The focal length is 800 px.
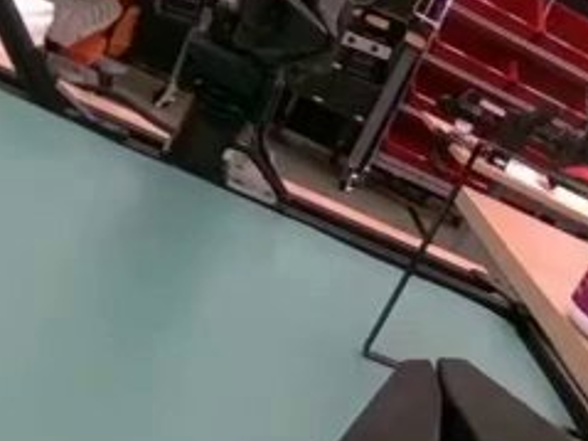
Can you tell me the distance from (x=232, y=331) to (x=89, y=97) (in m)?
0.385

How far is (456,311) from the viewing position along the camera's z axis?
30.34 inches

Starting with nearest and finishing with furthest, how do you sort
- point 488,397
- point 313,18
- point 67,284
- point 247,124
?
point 488,397, point 67,284, point 313,18, point 247,124

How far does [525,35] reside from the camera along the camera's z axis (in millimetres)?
4487

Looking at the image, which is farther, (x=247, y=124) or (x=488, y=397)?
(x=247, y=124)

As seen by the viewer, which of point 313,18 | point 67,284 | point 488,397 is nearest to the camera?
point 488,397

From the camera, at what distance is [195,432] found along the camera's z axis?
0.411 meters

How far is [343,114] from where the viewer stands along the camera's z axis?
4741 mm

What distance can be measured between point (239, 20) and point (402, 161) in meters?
4.226

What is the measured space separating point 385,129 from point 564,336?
14.407ft

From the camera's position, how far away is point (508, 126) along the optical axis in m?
2.612

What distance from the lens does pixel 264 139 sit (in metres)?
0.774

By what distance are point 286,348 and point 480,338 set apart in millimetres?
259

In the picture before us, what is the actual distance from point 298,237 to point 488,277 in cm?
24.4

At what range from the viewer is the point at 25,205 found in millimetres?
561

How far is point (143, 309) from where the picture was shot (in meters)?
0.506

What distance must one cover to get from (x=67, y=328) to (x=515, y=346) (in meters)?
0.465

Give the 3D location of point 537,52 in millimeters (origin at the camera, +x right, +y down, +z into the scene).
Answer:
(1384, -945, 4472)

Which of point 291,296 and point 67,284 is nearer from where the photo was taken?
point 67,284

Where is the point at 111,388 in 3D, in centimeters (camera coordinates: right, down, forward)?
(-9.3, 8.6, 41.5)

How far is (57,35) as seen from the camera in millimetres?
2862

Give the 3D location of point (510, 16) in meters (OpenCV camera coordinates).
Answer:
(1.223, -1.146, 4.462)

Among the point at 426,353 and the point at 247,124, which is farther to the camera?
the point at 247,124
